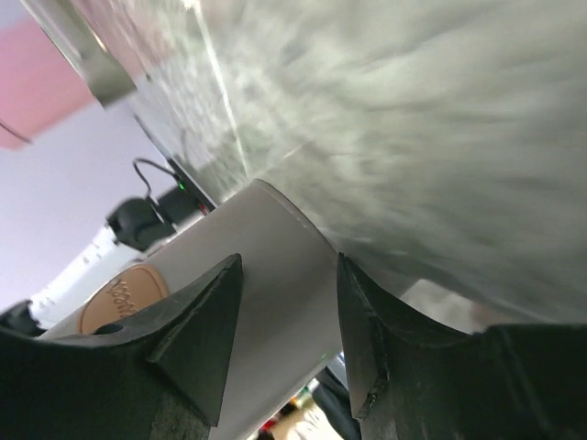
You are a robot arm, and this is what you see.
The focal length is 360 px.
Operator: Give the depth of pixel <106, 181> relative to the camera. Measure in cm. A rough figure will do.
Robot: around 85 cm
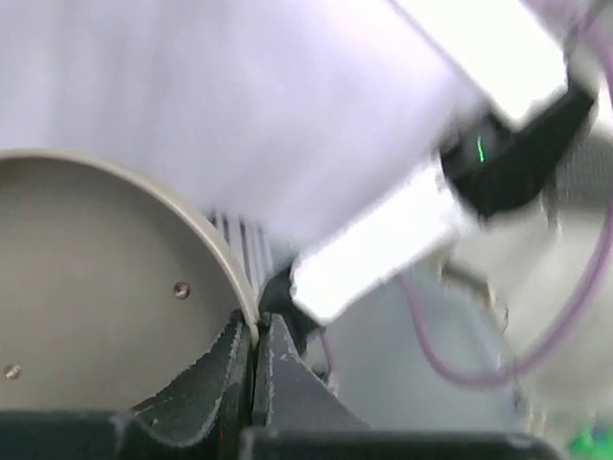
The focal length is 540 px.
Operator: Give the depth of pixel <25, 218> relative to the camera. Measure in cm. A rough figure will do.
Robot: around 15 cm
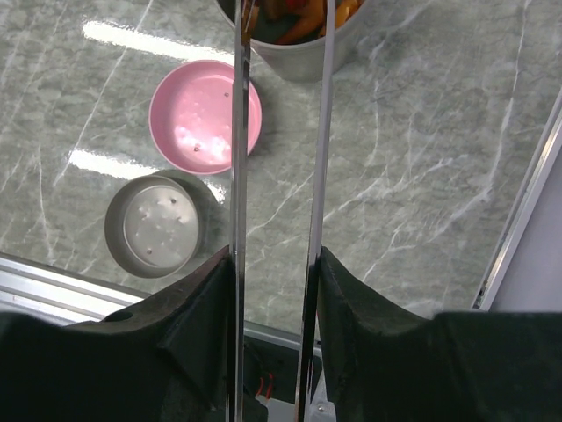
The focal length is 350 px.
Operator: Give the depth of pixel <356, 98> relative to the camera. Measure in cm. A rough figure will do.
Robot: around 35 cm
